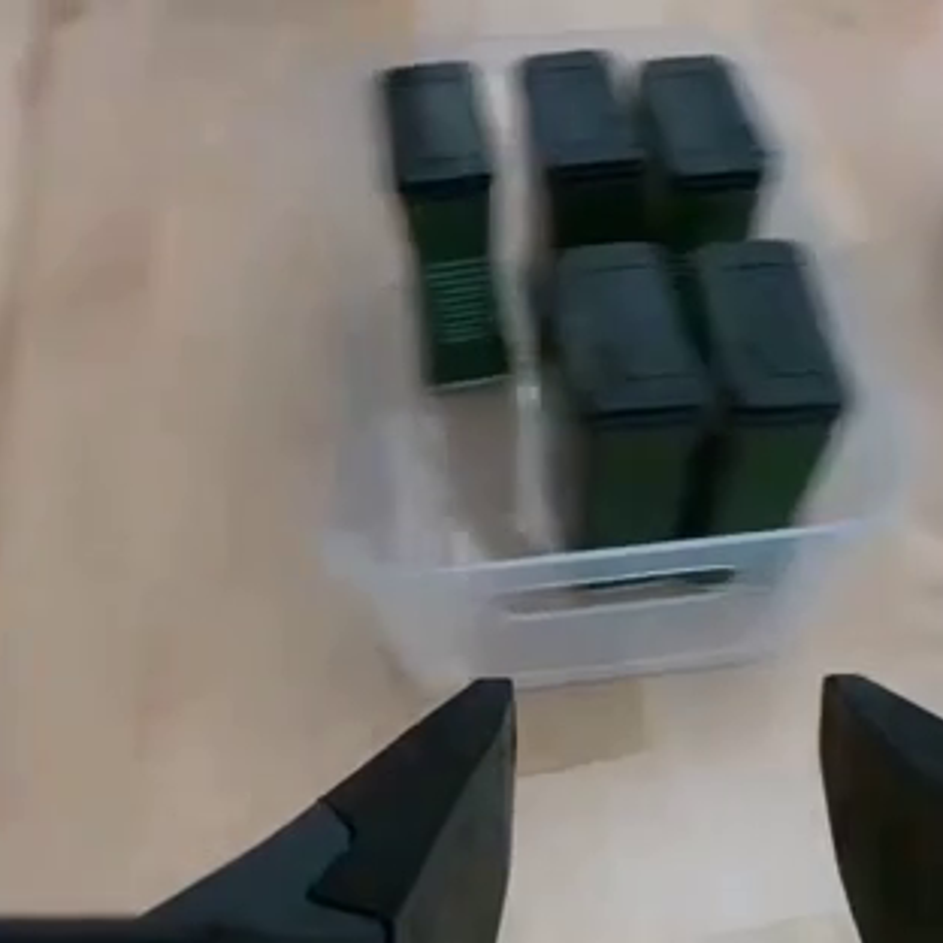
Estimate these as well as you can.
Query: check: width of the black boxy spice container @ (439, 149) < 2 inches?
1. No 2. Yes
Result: 2. Yes
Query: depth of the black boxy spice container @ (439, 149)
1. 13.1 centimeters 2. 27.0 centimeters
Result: 2. 27.0 centimeters
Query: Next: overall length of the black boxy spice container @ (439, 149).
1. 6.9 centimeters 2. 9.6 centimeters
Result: 2. 9.6 centimeters
